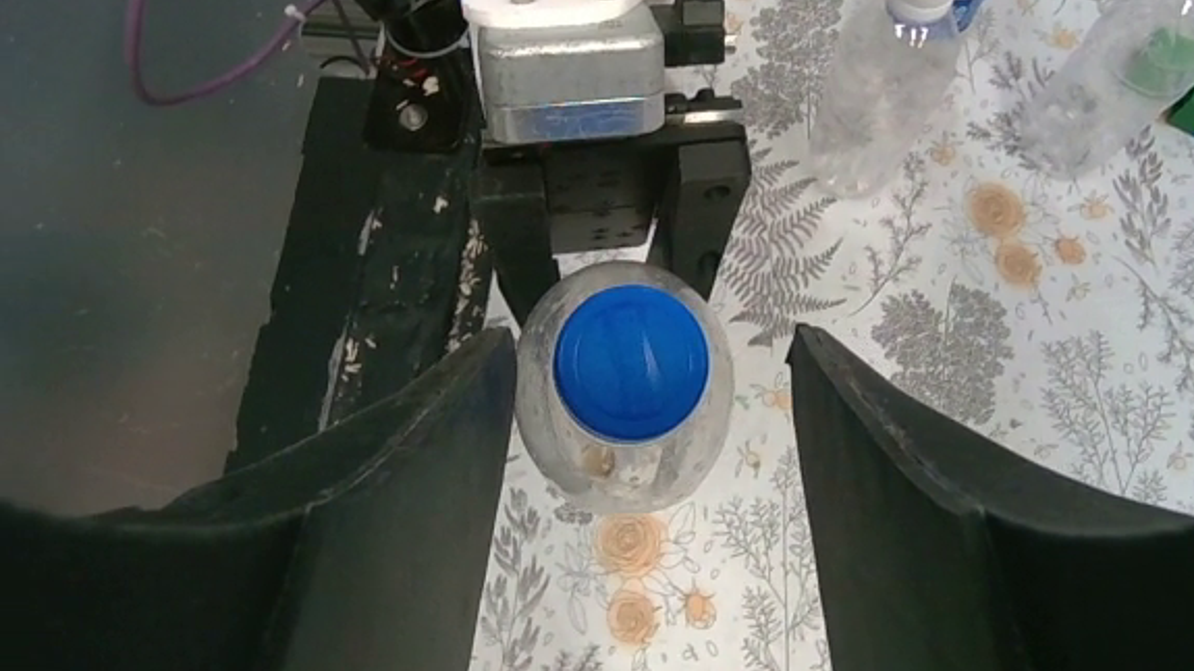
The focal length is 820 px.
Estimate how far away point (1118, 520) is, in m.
0.067
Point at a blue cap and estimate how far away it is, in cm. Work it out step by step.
Pixel: (630, 354)
Opposite edges: (632, 285), (632, 441)
Size in the image = 441 − 285 = 156 px
Real size ≈ 2.9 cm
Depth = focal length × real size ÷ size in the image = 820 × 2.9 ÷ 156 = 15.2 cm
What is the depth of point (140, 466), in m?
0.496
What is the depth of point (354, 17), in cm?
61.8
